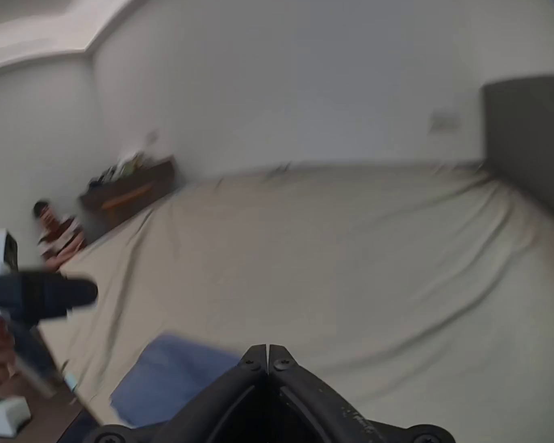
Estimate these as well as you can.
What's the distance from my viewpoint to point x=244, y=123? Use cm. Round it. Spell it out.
One hundred forty-eight centimetres
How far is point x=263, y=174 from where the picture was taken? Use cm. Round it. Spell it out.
One hundred fifty-one centimetres
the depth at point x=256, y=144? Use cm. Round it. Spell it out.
One hundred fifty-two centimetres
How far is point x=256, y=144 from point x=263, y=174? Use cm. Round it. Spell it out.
Twenty-two centimetres
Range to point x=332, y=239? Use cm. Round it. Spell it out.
Fifty-seven centimetres
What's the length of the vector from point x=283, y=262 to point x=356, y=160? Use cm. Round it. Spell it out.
One hundred four centimetres
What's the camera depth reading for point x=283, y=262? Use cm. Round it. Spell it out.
Fifty-one centimetres
